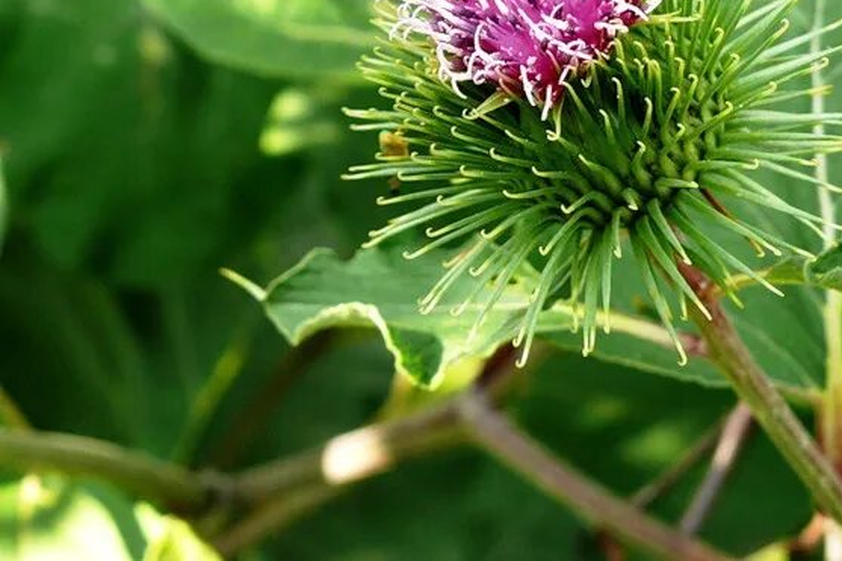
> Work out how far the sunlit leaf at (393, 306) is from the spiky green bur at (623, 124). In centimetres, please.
approx 2.2 centimetres
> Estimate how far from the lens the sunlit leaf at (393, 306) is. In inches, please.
Around 6.6 inches.
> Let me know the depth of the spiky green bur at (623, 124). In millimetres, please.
Maybe 161 millimetres.
